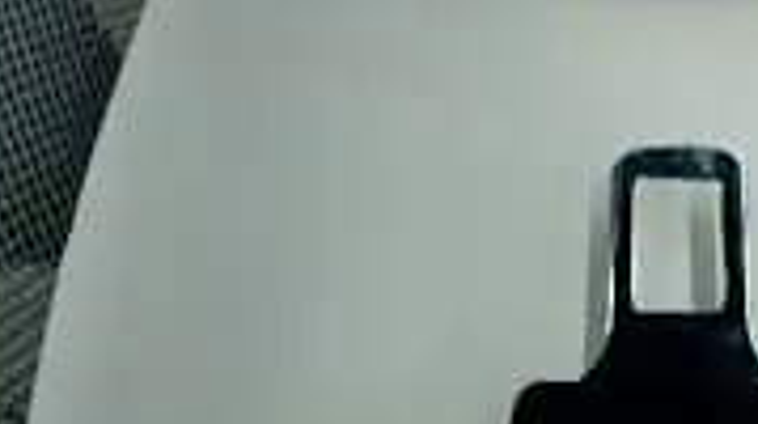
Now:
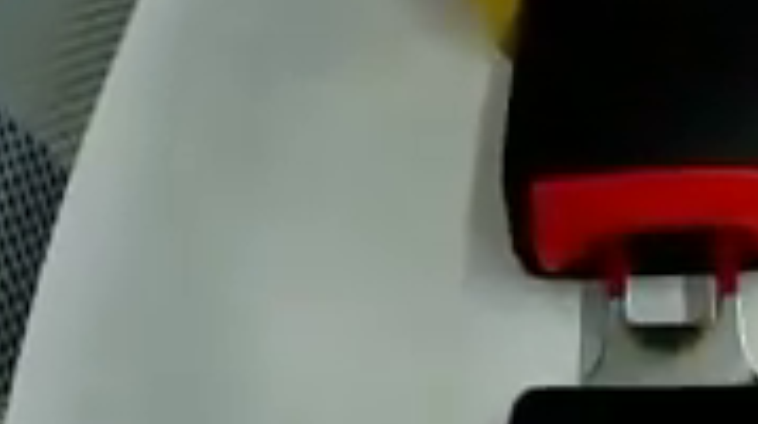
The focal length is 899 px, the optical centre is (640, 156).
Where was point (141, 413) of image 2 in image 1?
[235, 102]
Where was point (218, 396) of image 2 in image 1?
[304, 82]
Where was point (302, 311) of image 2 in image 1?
[380, 16]
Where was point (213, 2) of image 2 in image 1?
out of view
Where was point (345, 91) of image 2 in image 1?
out of view
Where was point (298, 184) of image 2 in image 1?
out of view
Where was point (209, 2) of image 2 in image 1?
out of view
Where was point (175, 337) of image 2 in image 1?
[268, 43]
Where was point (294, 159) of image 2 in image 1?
out of view
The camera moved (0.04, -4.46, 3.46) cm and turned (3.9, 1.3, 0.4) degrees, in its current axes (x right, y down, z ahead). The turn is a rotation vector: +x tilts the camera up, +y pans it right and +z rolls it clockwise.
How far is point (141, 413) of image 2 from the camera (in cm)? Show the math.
Match in image 1: (235, 102)
Lens distortion: too large to triangulate
Depth ≈ 13.8 cm
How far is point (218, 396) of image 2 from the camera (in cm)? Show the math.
Match in image 1: (304, 82)
Lens distortion: too large to triangulate
Depth ≈ 14.1 cm
